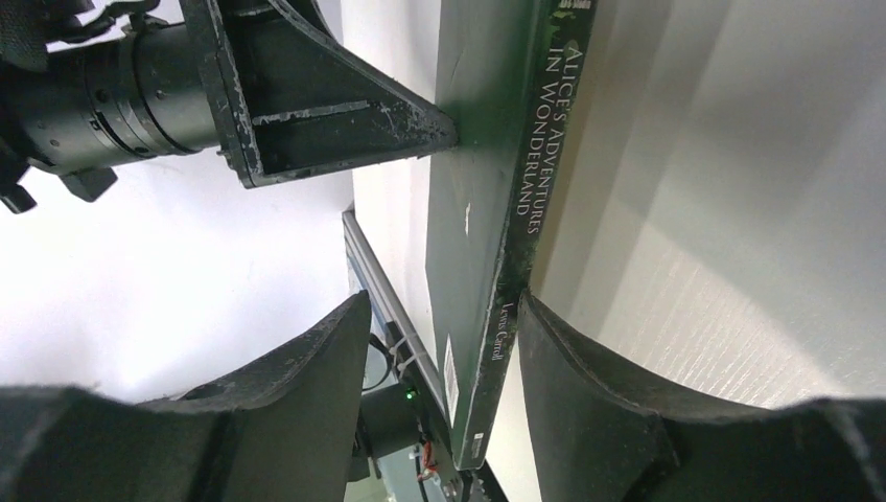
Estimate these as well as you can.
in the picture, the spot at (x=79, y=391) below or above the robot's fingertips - below
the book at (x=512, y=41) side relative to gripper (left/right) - right
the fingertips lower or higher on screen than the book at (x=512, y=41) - lower
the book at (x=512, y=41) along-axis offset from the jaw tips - 0.037 meters
